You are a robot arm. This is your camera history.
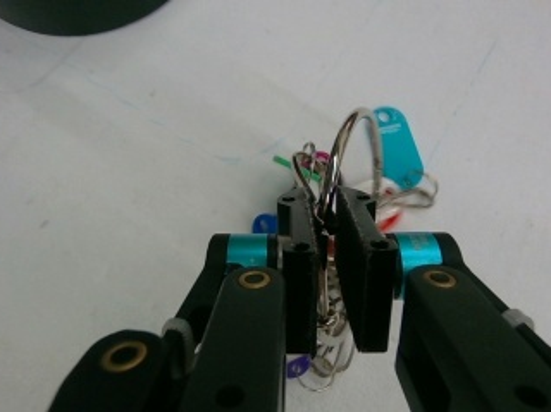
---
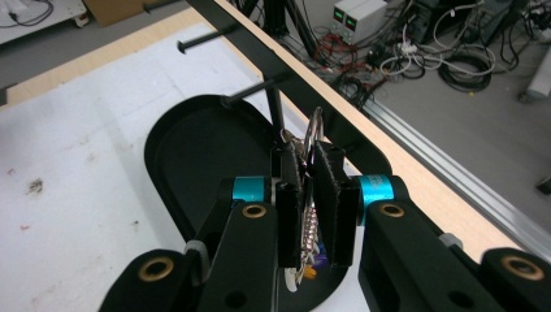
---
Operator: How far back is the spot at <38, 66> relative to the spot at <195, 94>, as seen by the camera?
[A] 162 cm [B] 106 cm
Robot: B
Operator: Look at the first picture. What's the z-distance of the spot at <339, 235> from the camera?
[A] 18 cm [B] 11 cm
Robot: B
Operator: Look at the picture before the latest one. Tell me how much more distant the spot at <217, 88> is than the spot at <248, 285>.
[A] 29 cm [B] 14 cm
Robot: B
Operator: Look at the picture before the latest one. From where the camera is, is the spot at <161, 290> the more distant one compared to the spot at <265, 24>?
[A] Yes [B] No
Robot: B
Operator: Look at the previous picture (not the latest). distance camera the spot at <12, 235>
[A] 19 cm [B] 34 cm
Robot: A
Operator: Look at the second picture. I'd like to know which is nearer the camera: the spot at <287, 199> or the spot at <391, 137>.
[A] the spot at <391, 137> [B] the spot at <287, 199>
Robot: B
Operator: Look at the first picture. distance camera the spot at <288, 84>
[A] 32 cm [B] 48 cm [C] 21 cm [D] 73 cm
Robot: C
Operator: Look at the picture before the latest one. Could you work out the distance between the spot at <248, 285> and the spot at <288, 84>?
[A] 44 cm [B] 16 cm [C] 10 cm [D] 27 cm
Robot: B
